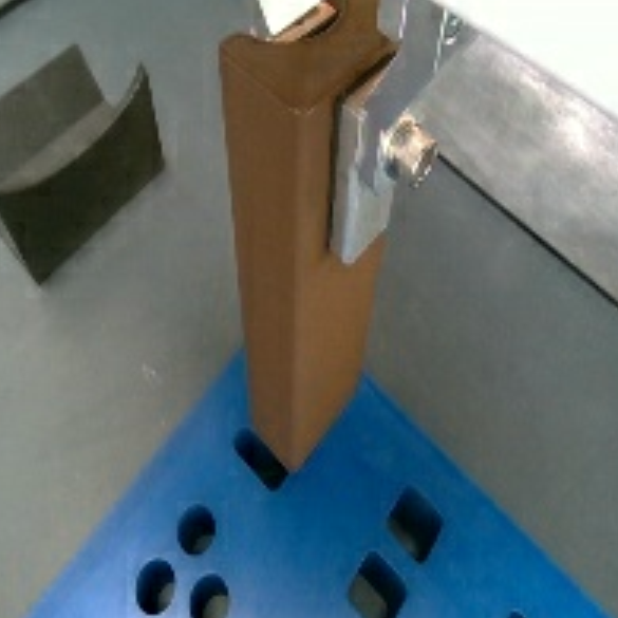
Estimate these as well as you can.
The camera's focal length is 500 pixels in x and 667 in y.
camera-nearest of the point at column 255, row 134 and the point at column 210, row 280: point at column 255, row 134
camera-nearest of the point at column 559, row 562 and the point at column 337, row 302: point at column 337, row 302
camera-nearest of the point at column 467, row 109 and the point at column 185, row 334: point at column 185, row 334
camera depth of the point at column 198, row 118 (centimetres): 42.5
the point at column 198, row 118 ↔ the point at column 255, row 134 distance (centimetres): 32.2
